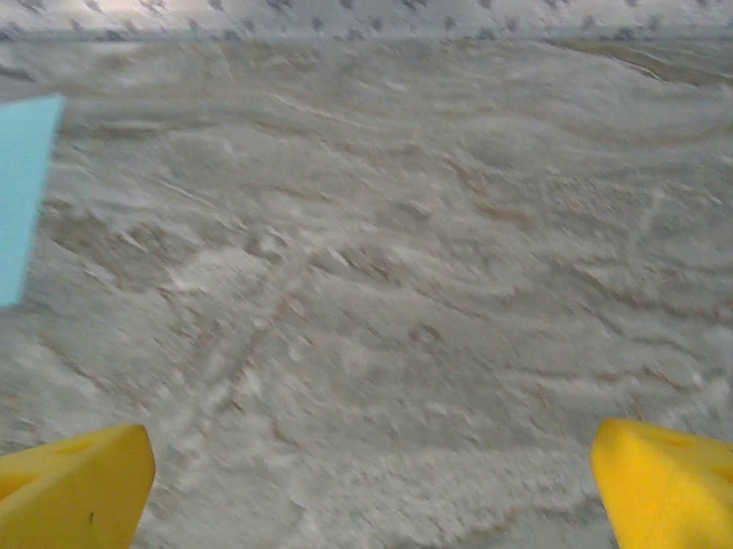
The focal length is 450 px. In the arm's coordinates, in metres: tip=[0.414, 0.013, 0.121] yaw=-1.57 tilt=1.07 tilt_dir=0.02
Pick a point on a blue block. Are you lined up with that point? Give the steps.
Blue block: pixel (29, 122)
Going straight down, the gripper lands at: (385, 516)
Error right in the picture: about -0.257 m
Error up in the picture: about 0.266 m
Picture right, in the arm's axes = (cos(yaw), sin(yaw)) = (cos(-1.57), sin(-1.57)) = (0.001, -1.000)
Picture up, in the arm's axes = (-sin(yaw), cos(yaw)) = (1.000, 0.001)
Move = error right * picture right + error up * picture up = -0.257 * (0.001, -1.000) + 0.266 * (1.000, 0.001) = (0.266, 0.257) m
Target = tip + move = (0.414, 0.013) + (0.266, 0.257) = (0.680, 0.270) m
Distance to move = sqrt(0.266^2 + 0.257^2) = 0.370 m
Lined up (within 0.02 m)? 0.370 >= 0.02, so no
